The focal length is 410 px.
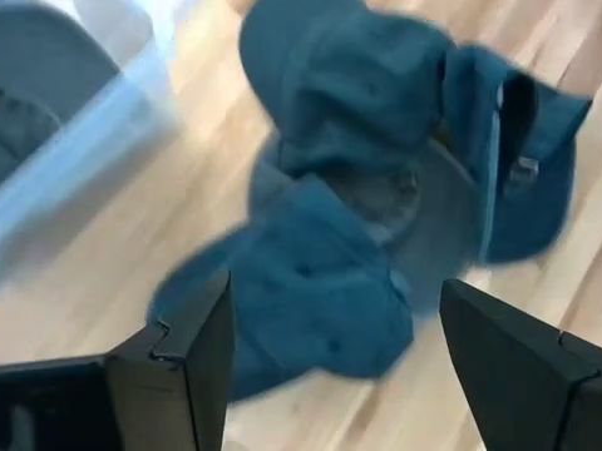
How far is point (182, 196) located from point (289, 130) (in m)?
0.119

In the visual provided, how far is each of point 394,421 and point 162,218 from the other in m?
0.295

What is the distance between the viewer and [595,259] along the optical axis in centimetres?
41.5

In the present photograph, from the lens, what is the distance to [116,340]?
377 millimetres

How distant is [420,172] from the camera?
0.386 m

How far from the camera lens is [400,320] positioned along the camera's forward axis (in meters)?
0.310

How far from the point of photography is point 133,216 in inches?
15.35

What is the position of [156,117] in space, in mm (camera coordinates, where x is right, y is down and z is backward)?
(-139, -104, -401)

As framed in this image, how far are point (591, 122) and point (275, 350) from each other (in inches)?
16.75

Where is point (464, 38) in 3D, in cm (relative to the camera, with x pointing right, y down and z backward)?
(17.9, -20.5, -43.2)

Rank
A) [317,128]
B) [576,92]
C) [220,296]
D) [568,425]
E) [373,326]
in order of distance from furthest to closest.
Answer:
[576,92], [317,128], [373,326], [220,296], [568,425]

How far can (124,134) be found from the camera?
0.394 m

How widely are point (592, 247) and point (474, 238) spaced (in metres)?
0.152

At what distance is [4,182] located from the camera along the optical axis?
1.137ft

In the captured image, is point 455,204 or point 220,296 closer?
point 220,296

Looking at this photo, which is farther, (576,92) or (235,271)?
(576,92)

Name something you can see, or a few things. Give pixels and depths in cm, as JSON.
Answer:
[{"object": "hats", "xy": [401, 163], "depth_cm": 36.8}]

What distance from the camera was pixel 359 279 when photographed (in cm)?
30.5
